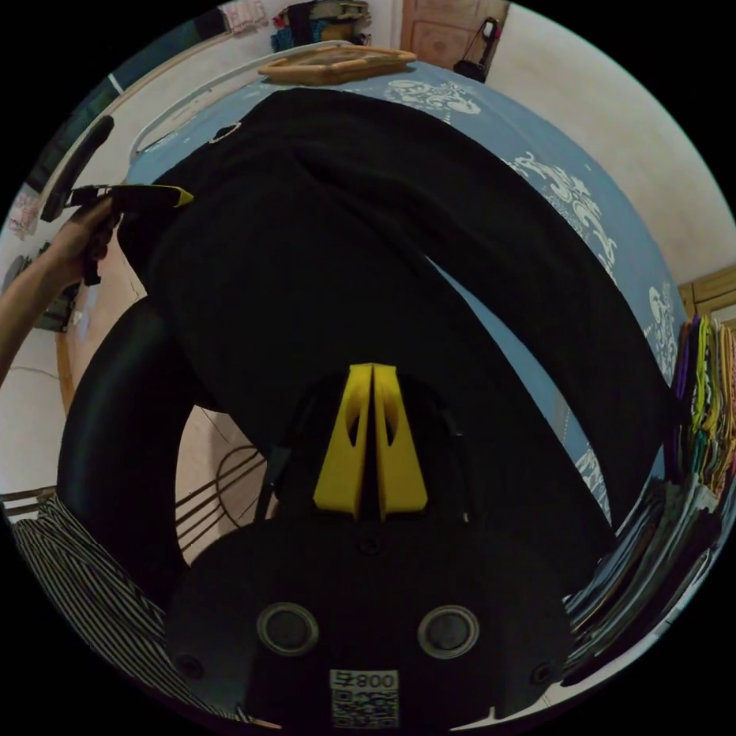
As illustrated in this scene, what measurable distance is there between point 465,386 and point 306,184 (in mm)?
254

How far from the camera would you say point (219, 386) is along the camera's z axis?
16.9 centimetres

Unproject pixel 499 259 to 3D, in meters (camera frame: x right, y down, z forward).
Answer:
(0.129, -0.108, 0.180)

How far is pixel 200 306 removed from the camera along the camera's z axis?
6.72 inches

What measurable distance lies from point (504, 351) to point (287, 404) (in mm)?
197

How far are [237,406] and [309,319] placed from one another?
0.10 metres

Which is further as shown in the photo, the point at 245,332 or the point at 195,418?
the point at 195,418

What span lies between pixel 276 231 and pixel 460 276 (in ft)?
0.59

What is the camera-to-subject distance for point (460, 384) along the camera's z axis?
17.6cm

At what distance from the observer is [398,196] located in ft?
0.60

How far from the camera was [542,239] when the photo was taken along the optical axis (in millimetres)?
184

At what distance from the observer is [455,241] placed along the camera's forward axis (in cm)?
18.3

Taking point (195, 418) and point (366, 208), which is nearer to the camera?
point (366, 208)

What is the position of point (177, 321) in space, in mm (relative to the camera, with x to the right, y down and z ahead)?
(-188, -48, 168)

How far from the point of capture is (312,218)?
0.18m

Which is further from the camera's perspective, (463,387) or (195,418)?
(195,418)

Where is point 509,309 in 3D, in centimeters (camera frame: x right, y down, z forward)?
(13.5, -5.7, 18.1)

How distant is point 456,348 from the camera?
0.588ft

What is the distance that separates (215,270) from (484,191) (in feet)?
0.99

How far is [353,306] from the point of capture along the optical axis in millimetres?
178

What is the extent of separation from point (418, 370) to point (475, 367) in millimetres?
52
